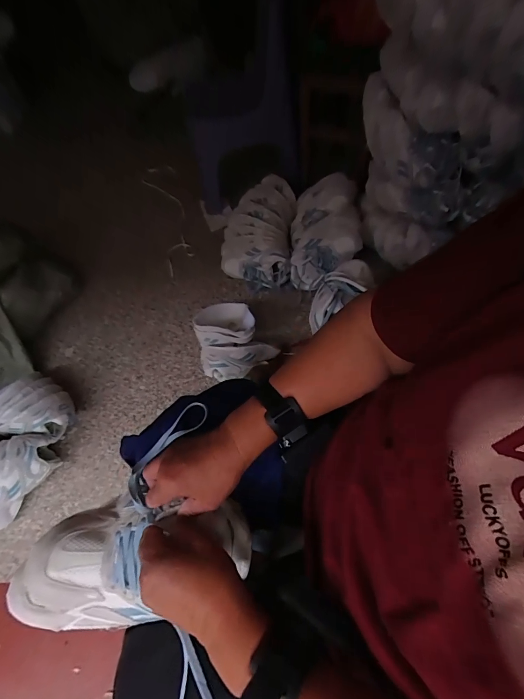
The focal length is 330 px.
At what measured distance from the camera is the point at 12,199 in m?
1.36

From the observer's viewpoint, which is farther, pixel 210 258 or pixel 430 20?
pixel 210 258

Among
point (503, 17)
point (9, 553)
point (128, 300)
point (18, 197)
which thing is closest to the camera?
point (503, 17)

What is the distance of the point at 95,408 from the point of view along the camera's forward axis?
0.97 m

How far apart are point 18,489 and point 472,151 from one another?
4.256 ft

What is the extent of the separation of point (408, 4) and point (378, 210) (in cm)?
45.8

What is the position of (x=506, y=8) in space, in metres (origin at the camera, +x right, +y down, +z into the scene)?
(0.358, -0.500, 0.480)

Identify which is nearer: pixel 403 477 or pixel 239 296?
pixel 403 477

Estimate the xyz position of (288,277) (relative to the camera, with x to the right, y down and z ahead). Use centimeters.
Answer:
(8.3, -22.1, 100.5)

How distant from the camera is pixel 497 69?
1.633 feet

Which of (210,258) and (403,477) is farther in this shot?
(210,258)

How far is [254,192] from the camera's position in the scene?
1.12 metres

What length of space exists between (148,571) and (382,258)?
93.0cm

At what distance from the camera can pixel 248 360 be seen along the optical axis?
862mm

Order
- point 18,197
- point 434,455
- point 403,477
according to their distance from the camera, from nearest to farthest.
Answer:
point 434,455 < point 403,477 < point 18,197

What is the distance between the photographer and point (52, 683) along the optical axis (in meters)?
0.68

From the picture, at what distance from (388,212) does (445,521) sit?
2.876 ft

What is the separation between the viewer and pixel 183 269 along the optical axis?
1.19 m

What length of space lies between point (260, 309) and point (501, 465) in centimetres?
91.2

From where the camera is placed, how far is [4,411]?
0.85 m

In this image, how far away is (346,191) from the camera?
3.104 ft

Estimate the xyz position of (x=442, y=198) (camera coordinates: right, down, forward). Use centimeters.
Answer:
(44.0, -36.8, 79.6)

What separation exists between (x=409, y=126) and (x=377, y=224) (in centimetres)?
24.8
